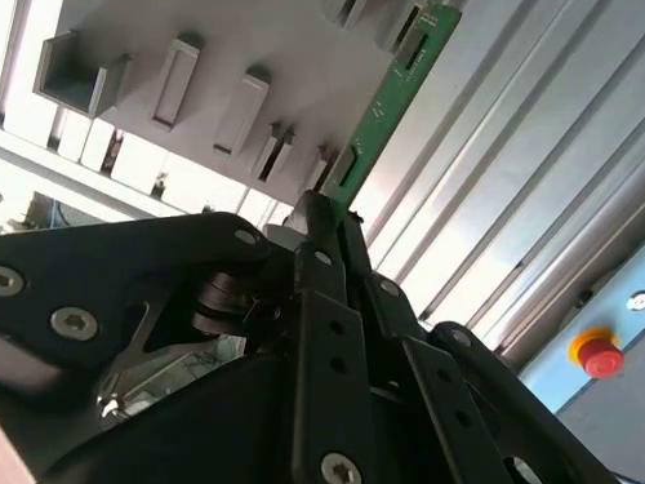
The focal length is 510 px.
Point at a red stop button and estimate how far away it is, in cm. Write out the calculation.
Location: (596, 356)
Opposite edges: (584, 330), (605, 377)
Apparent size = sqrt((605 - 584)**2 + (377 - 330)**2) = 51 px
Actual size ~ 3.7 cm
Depth = focal length * actual size / apparent size = 510 * 3.7 / 51 = 37.0 cm
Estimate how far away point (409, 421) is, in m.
0.091
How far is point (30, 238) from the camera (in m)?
0.084
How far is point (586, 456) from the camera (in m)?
0.098
